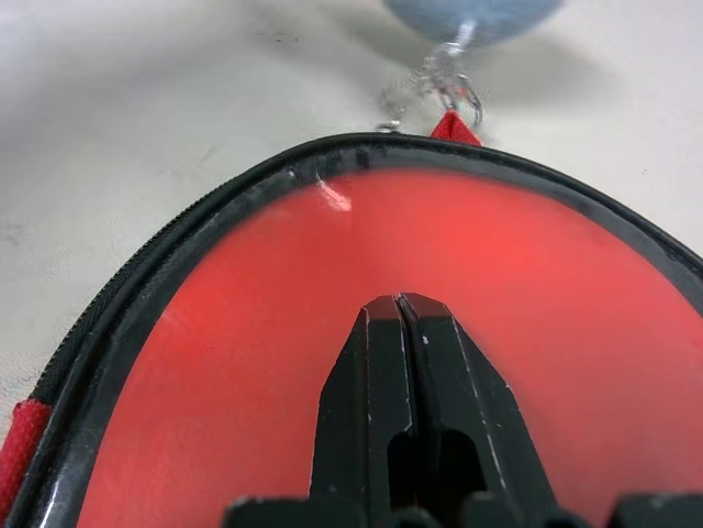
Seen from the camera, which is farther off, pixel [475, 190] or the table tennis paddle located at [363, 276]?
My answer is pixel [475, 190].
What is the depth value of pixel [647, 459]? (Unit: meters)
0.095 m.
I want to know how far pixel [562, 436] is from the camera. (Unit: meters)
0.094 m from the camera.
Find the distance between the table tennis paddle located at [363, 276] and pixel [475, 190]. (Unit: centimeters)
Just about 5.1 cm.
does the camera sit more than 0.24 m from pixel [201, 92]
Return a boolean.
False
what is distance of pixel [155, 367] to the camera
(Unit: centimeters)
That's 8.9 cm.
